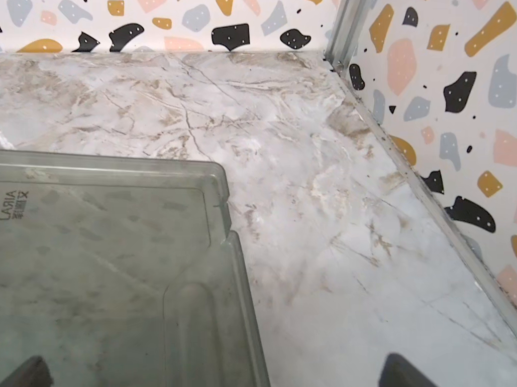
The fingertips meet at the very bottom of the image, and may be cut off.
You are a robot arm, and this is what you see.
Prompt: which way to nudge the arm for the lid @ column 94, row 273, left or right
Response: Left.

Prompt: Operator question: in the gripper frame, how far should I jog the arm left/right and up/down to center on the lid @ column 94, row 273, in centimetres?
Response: Left by 8 centimetres, then down by 7 centimetres.

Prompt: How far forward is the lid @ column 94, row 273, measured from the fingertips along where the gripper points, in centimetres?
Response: 12 centimetres.

